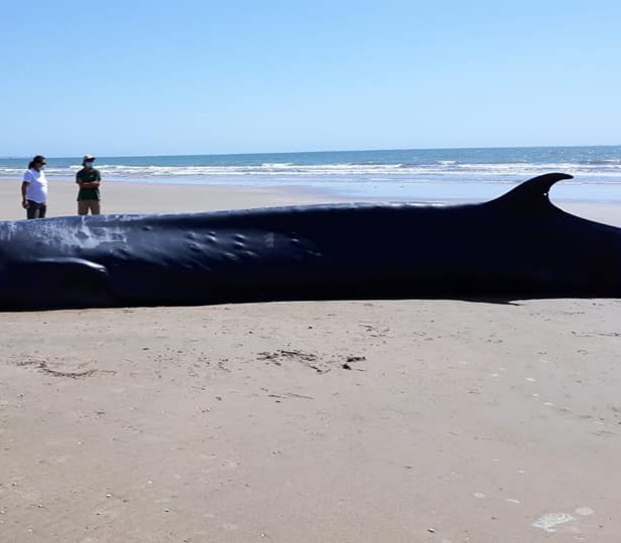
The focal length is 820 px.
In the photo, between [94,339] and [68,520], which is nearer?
[68,520]

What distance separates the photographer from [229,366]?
5.07m

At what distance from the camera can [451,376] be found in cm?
497

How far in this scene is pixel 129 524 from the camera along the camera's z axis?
3.01 metres

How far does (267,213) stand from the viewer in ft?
26.4

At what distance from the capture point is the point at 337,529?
3039 mm

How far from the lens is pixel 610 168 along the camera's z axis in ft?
137

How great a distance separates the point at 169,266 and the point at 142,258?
0.84ft

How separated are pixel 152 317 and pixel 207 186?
27.0 metres

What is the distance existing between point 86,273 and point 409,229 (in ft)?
10.1

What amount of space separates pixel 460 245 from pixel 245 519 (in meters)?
5.24

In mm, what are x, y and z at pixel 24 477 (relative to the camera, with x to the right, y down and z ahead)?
(-1181, 849, 3367)

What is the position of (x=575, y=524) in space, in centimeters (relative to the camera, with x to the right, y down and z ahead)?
(100, 96, 309)

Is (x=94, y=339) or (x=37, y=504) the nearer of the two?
(x=37, y=504)

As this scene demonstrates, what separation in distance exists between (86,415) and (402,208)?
473 cm

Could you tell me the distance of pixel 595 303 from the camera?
7391 mm

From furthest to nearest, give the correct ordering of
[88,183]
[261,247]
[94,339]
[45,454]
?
[88,183] > [261,247] > [94,339] > [45,454]

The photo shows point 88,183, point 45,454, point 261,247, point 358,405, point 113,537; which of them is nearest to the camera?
point 113,537

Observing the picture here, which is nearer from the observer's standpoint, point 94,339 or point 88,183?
point 94,339

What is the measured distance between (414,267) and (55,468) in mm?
4835

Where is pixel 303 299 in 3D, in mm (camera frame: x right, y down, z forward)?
(-60, 256, 7547)

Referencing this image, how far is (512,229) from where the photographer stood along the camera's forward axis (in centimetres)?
795

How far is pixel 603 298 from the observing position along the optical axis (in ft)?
25.1
